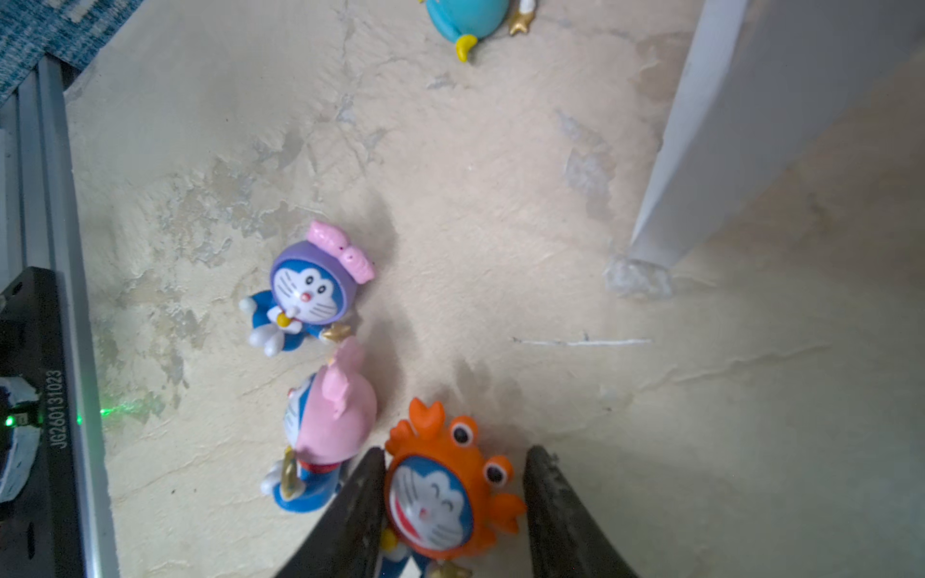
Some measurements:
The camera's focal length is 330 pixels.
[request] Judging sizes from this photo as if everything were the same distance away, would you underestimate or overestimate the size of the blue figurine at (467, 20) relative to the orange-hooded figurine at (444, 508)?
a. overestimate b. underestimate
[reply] b. underestimate
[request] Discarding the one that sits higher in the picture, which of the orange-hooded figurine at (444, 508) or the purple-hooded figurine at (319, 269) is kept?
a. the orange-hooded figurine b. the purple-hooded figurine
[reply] a. the orange-hooded figurine
